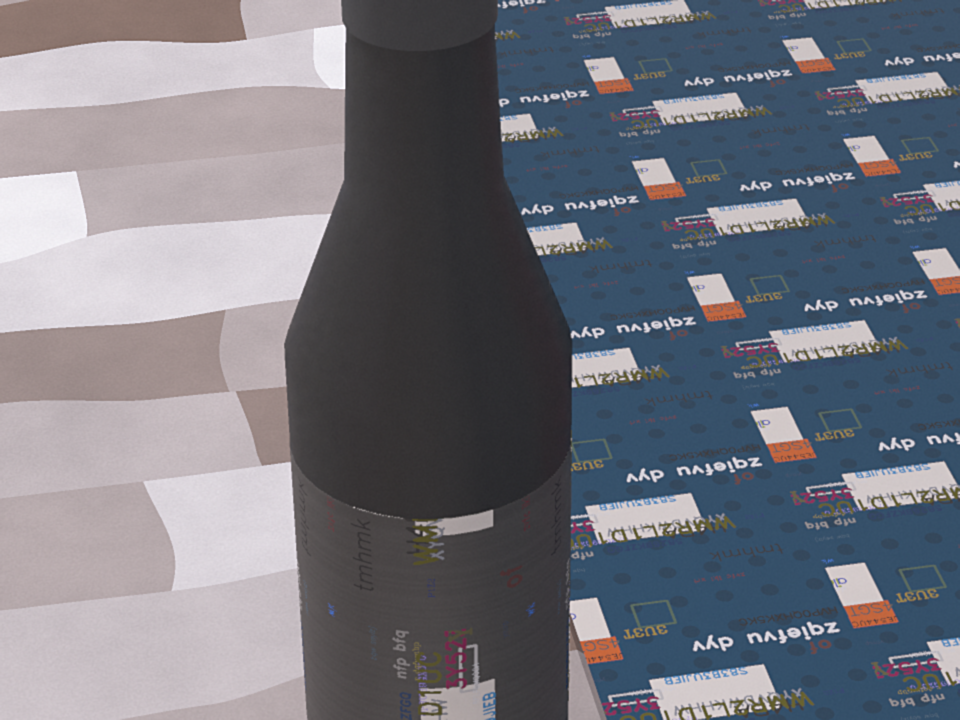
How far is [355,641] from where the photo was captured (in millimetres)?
563

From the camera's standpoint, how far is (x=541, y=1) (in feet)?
9.753

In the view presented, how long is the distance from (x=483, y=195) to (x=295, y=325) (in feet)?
0.172

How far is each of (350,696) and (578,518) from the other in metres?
1.624

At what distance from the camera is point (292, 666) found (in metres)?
0.676

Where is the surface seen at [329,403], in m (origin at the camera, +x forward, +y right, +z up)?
(0.532, -0.030, -0.009)

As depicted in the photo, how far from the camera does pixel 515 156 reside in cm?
268.7

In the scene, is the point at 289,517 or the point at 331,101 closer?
the point at 289,517

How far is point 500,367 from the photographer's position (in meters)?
0.527

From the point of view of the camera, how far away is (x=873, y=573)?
2129 millimetres

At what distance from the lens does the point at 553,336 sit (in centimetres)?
53.9

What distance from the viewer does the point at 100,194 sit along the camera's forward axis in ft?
2.860

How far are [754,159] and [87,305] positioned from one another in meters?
1.912

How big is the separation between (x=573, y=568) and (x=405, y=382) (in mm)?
1626

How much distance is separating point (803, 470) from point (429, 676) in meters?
1.706

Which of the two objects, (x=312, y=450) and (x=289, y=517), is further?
(x=289, y=517)

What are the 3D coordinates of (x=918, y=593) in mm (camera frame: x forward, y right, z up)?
(2108, 349, -186)

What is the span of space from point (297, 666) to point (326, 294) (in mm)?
173

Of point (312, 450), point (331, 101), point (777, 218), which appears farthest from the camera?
point (777, 218)

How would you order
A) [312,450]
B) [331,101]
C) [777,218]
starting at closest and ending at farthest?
1. [312,450]
2. [331,101]
3. [777,218]

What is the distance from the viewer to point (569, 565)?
0.578 metres

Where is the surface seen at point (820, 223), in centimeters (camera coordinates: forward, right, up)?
(257.4, 33.1, 13.3)
